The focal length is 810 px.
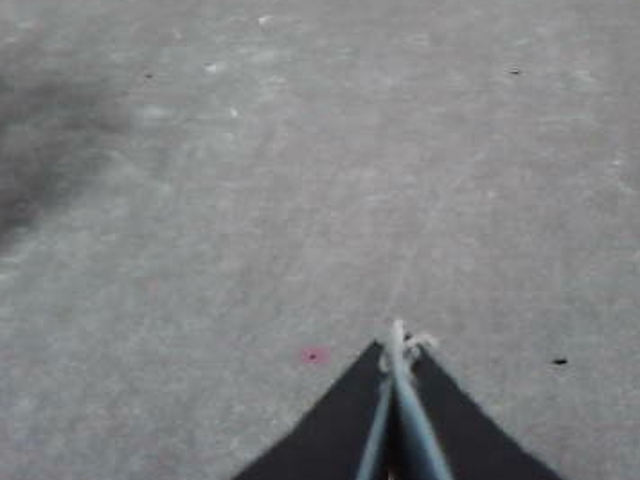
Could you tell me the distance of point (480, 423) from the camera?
0.100 m

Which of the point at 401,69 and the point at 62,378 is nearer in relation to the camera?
the point at 62,378

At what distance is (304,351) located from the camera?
0.301 m

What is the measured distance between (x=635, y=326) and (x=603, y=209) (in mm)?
77

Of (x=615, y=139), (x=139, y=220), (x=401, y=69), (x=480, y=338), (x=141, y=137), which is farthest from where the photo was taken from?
(x=401, y=69)

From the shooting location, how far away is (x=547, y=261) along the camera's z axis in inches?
13.01

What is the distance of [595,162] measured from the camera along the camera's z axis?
1.273 feet

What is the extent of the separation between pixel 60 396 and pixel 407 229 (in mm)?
154

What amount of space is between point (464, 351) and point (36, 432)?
0.147 meters

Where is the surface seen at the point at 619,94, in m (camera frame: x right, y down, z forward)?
(0.170, -0.083, 0.444)

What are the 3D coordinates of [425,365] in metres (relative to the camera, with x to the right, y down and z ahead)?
(0.015, 0.018, 0.118)

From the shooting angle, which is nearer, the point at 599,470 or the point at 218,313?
the point at 599,470

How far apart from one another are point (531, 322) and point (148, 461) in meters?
0.143

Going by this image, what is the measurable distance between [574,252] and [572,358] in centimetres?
6.2

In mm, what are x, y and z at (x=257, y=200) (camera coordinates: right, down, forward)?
(-29, -19, 383)

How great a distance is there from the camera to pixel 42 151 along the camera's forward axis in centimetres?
43.4

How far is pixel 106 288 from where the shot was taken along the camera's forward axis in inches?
13.34

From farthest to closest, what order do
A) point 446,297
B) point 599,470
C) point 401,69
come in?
point 401,69 > point 446,297 > point 599,470

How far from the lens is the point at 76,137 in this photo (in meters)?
0.445

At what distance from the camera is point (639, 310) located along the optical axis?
11.91 inches

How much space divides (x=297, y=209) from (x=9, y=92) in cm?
22.2

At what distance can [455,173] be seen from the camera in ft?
1.280
